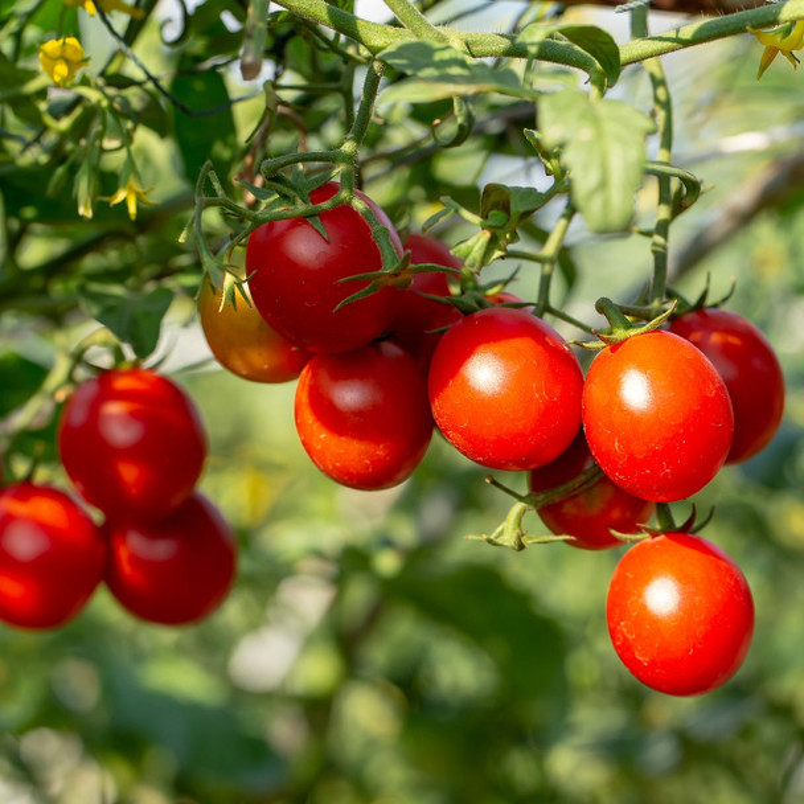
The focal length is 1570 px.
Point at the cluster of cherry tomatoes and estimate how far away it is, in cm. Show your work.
Location: (517, 417)
Opposite edges: (247, 266), (751, 599)
Apparent size = √((751 - 247)² + (599 - 266)²) = 604 px
True size ≈ 12.3 cm
Distance = focal length × true size / apparent size = 1570 × 12.3 / 604 = 32.0 cm
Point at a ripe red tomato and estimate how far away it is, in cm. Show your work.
Location: (657, 417)
Opposite edges: (630, 337), (684, 496)
Apparent size = √((684 - 630)² + (496 - 337)²) = 168 px
True size ≈ 3.2 cm
Distance = focal length × true size / apparent size = 1570 × 3.2 / 168 = 29.9 cm
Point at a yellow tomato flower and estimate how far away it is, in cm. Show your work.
Location: (62, 60)
Opposite edges: (57, 85), (70, 36)
Apparent size = √((70 - 57)² + (85 - 36)²) = 51 px
True size ≈ 1.2 cm
Distance = focal length × true size / apparent size = 1570 × 1.2 / 51 = 36.9 cm
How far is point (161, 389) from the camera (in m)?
0.424
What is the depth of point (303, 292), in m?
0.310
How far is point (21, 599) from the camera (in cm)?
45.1
